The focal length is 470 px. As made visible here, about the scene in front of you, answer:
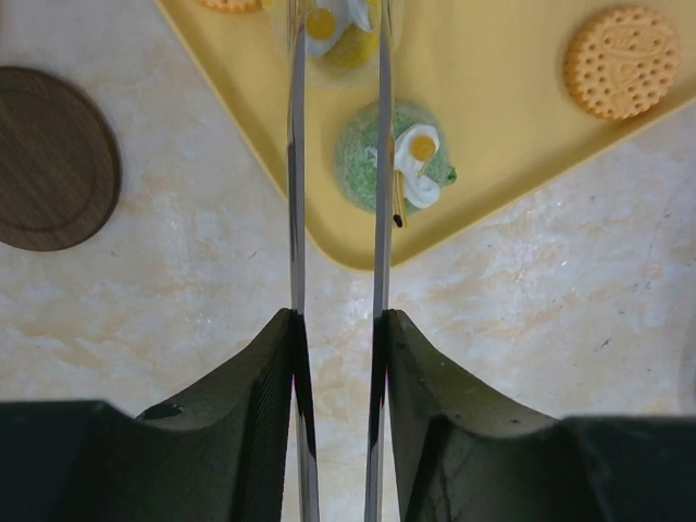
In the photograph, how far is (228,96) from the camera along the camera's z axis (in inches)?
8.77

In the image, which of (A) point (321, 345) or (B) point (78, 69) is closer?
(B) point (78, 69)

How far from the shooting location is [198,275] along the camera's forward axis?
0.832 feet

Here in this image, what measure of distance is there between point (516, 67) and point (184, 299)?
0.207 meters

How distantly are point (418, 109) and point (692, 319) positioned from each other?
0.198 meters

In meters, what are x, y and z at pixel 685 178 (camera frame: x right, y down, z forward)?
(0.173, -0.042, 0.241)

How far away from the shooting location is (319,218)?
24.2cm

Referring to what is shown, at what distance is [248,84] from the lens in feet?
0.730

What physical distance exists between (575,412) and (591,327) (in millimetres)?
57

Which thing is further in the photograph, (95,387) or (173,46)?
(95,387)

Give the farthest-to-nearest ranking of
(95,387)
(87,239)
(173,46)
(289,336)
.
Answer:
(95,387)
(87,239)
(173,46)
(289,336)

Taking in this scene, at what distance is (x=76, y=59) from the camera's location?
0.720ft

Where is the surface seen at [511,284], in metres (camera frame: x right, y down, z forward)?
(0.089, 0.013, 0.258)

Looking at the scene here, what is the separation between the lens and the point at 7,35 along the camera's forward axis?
0.708 ft

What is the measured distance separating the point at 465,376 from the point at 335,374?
188 mm

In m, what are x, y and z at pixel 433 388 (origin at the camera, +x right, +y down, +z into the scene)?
(0.015, 0.023, 0.085)

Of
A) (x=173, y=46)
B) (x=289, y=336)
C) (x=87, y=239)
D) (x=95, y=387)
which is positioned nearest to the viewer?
(x=289, y=336)

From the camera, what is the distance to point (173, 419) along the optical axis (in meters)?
0.065

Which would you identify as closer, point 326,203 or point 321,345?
point 326,203

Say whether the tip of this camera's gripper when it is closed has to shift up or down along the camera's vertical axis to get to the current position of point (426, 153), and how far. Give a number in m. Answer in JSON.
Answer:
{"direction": "up", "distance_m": 0.065}

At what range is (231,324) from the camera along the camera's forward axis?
263mm

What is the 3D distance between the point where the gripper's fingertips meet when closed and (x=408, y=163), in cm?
8.4

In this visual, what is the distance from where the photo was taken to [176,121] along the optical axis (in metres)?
0.229

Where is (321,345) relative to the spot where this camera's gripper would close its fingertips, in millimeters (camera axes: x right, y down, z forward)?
(-13, 29, 118)

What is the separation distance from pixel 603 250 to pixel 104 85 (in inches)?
10.53

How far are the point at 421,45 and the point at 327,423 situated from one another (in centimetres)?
21.5

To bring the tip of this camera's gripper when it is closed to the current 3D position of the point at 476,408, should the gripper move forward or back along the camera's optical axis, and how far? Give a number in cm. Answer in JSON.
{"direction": "back", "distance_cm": 7.4}
